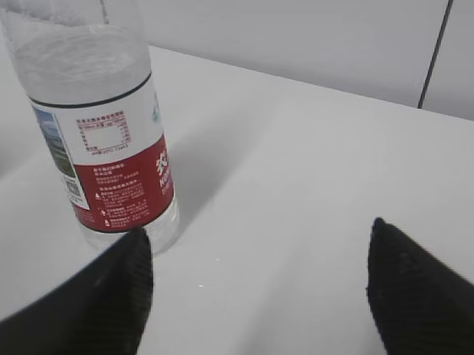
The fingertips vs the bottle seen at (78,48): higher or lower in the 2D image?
Lower
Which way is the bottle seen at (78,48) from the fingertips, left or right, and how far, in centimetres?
left by 7.9
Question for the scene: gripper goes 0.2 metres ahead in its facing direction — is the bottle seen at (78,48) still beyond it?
No
